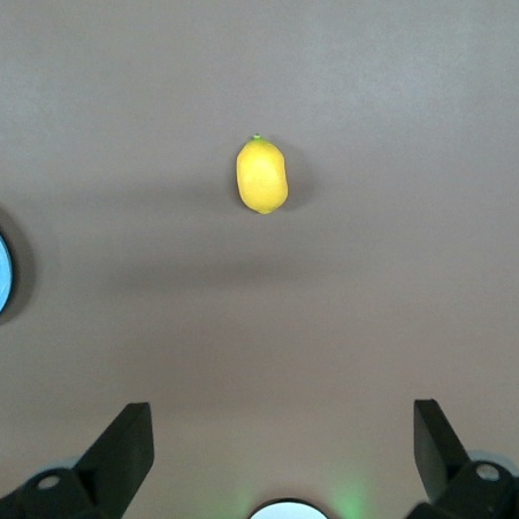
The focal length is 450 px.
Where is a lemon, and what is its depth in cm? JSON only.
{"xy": [260, 161], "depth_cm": 50.0}
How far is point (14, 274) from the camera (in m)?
0.594
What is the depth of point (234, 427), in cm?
65.4
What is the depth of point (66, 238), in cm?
58.1
